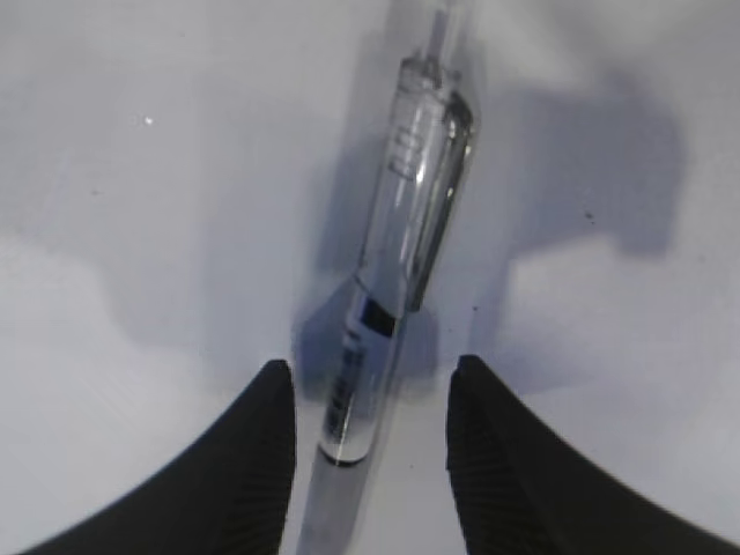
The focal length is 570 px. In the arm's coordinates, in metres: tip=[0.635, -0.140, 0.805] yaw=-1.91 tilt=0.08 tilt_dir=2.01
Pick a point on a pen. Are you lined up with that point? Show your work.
Pen: at (430, 133)
Where the gripper would land: (366, 374)
Gap right in the picture ~ 0.012 m
Gap up in the picture ~ 0.051 m
Picture right, in the arm's axes = (cos(yaw), sin(yaw)) = (cos(-1.91), sin(-1.91)) = (-0.333, -0.943)
Picture up, in the arm's axes = (-sin(yaw), cos(yaw)) = (0.943, -0.333)
Move = gap right * picture right + gap up * picture up = 0.012 * (-0.333, -0.943) + 0.051 * (0.943, -0.333) = (0.044, -0.028) m
Target = tip + move = (0.635, -0.140) + (0.044, -0.028) = (0.679, -0.168) m
Length of the move = sqrt(0.044**2 + (-0.028)**2) = 0.052 m
Lined up (within 0.02 m)? 0.052 >= 0.02, so no
